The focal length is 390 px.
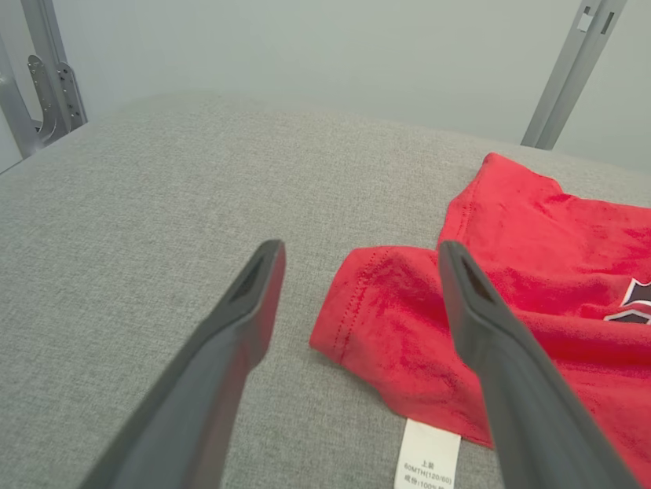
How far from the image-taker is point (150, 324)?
20.8 centimetres

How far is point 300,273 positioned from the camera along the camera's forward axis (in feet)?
0.777

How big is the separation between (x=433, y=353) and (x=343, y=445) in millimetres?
58

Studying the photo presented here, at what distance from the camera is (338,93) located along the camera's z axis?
2.380 ft

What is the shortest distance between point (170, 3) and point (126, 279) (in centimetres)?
63.3

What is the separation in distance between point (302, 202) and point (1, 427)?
0.202 metres

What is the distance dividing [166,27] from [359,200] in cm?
61.8

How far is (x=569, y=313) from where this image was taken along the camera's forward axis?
21.9cm

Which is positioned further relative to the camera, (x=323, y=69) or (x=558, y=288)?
(x=323, y=69)

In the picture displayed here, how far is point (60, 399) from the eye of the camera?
17.9 centimetres

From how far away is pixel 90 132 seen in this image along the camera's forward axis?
0.349m

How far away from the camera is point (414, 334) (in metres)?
0.185

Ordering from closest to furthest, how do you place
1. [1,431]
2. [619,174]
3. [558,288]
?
1. [1,431]
2. [558,288]
3. [619,174]

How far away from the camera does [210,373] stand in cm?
7.2

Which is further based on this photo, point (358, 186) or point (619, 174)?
point (619, 174)

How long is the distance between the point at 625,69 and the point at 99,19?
0.938 metres

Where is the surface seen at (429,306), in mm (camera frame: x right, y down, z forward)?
(52, 31, 190)

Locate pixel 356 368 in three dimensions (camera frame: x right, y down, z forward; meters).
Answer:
(0.015, 0.059, 0.185)

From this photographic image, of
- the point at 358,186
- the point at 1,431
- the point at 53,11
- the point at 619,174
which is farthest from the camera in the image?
the point at 53,11

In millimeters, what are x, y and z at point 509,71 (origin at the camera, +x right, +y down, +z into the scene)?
(326, -306, 650)

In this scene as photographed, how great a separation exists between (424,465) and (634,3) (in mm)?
748

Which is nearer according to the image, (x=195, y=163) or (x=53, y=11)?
(x=195, y=163)

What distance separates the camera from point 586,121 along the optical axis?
2.254 ft
